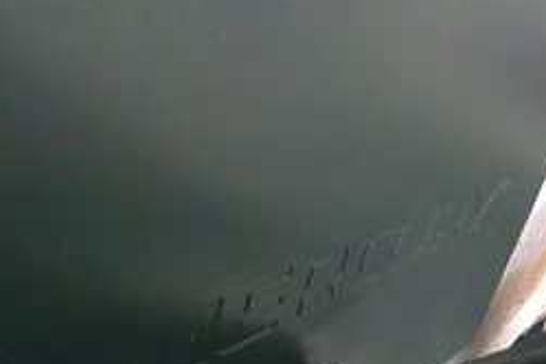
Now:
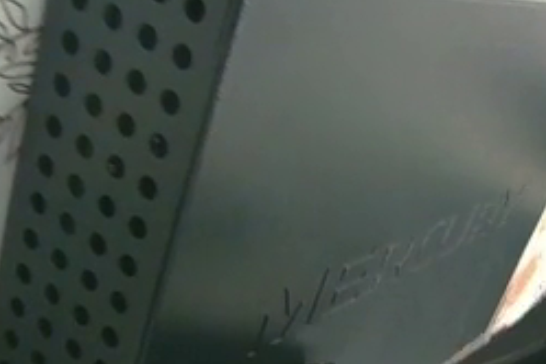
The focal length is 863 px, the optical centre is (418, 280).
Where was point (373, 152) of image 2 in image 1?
[260, 170]
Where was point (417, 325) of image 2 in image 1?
[373, 351]
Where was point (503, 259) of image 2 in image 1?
[482, 268]
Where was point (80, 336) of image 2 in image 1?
out of view
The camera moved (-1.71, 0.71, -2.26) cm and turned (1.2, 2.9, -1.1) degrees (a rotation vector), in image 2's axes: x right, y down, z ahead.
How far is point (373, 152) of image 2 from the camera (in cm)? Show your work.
Match in image 1: (260, 170)
Lens distortion: small
Corrected for the turn = (260, 170) rotated by (-1.2, -2.9, 1.1) degrees = (217, 184)
Shift in x = 217 - 373 = -156 px
Pixels from centre = 217 - 418 = -201 px
Depth = (focal length × move right - pixels from centre × move ahead) / shift = (863 × (-1.71) - (-201) × (-2.26)) / (-156) = (-1475.73 - 454.26) / (-156) = -1929.99 / (-156) = 12.4 cm
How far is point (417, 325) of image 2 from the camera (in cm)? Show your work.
Match in image 1: (373, 351)
Lens distortion: small
Corrected for the turn = (373, 351) rotated by (-1.2, -2.9, 1.1) degrees = (327, 368)
Shift in x = 327 - 417 = -90 px
Pixels from centre = 327 - 418 = -91 px
Depth = (focal length × move right - pixels from centre × move ahead) / shift = (863 × (-1.71) - (-91) × (-2.26)) / (-90) = (-1475.73 - 205.66) / (-90) = -1681.39 / (-90) = 18.7 cm
